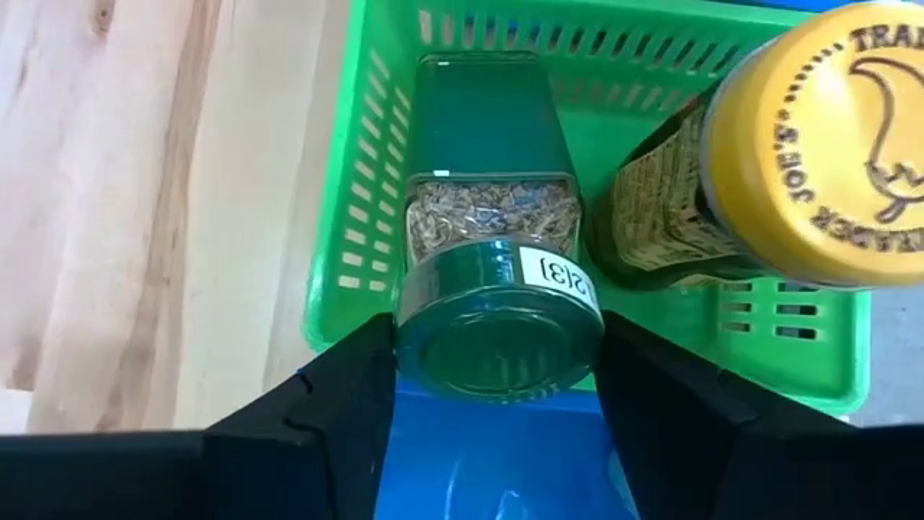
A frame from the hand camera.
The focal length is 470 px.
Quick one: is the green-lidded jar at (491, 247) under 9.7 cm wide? Yep
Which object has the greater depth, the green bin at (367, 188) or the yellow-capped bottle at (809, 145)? The green bin
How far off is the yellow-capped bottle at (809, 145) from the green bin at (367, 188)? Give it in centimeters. Approximately 11.4 cm
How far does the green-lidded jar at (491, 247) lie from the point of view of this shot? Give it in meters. Approximately 0.092 m
